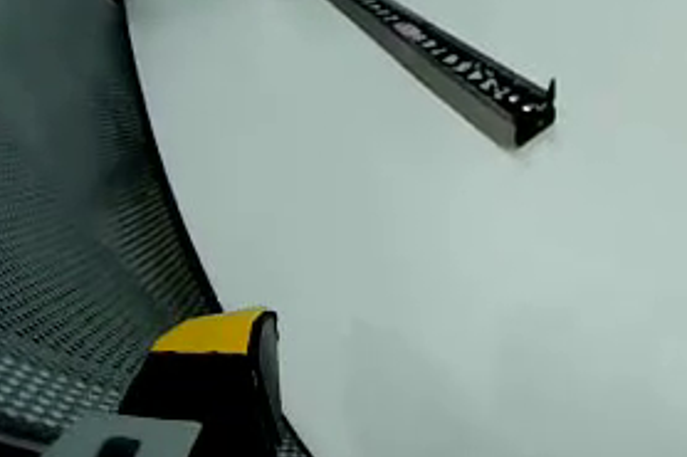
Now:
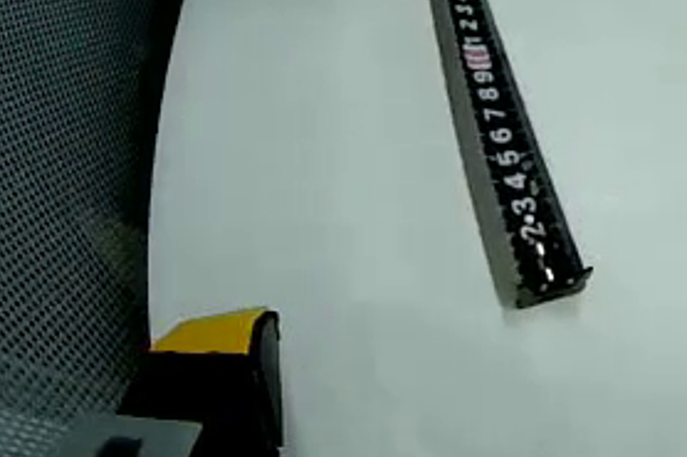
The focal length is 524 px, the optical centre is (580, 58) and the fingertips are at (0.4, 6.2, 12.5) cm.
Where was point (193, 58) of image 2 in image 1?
[170, 129]
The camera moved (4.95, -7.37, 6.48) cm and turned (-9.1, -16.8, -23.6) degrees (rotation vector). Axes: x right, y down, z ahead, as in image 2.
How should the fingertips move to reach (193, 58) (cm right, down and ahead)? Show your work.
Match in image 1: (170, 129)
Lens distortion: large, but it mostly cancels out here
With the camera's turn undone = (170, 129) rotated by (9.1, 16.8, 23.6) degrees = (390, -74)
Shift in x = 390 - 193 = 197 px
Pixels from centre = 390 - 580 = -190 px
Depth = (focal length · move right - pixels from centre · move ahead) / shift = (524 · 4.95 - (-190) · 6.48) / 197 = (2593.8 - (-1231.2)) / 197 = 3825 / 197 = 19.4 cm
Right of the camera ≈ -17.8 cm
Down from the camera ≈ 0.0 cm
Offset = (right, down, depth) - fingertips = (-17.8, 0.0, 19.4) - (0.4, 6.2, 12.5) = (-18.2, -6.2, 6.9) cm
If I closed now, would that point be between the fingertips? no
